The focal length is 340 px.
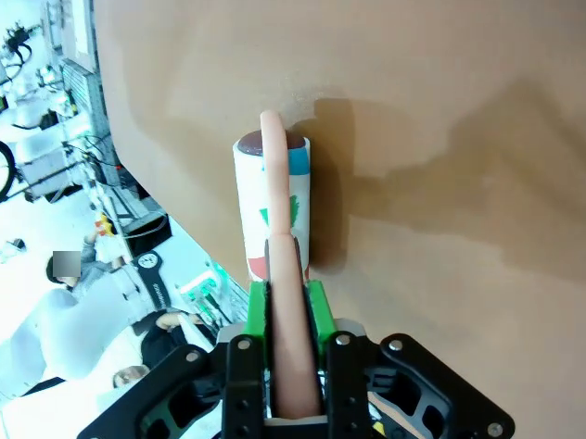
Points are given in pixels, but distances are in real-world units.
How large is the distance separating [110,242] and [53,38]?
2146mm

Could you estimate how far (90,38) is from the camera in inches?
42.67

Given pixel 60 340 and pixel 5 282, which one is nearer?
pixel 60 340

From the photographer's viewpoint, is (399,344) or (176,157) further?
(176,157)

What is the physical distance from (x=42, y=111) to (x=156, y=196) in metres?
2.112

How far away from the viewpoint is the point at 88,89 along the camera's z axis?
121.4 centimetres

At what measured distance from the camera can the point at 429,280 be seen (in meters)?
0.181

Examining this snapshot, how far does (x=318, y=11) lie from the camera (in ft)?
0.530

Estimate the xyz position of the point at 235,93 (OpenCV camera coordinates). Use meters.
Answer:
(-0.044, -0.097, 0.246)

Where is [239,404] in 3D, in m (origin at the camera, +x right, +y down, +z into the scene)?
(-0.015, 0.052, 0.085)

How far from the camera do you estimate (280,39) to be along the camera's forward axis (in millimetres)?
190

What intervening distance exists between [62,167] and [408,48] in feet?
7.651

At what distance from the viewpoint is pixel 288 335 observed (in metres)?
0.125

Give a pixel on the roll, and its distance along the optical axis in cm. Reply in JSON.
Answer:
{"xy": [253, 201], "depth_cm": 20.0}

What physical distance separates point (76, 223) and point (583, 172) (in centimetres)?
432.6

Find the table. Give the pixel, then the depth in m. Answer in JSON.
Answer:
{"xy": [440, 90], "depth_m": 0.134}

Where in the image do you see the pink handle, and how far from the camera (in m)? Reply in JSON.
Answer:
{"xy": [285, 275], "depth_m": 0.159}

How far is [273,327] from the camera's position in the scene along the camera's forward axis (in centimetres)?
13.2

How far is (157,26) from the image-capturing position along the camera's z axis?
30.0 centimetres

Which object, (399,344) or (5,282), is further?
(5,282)
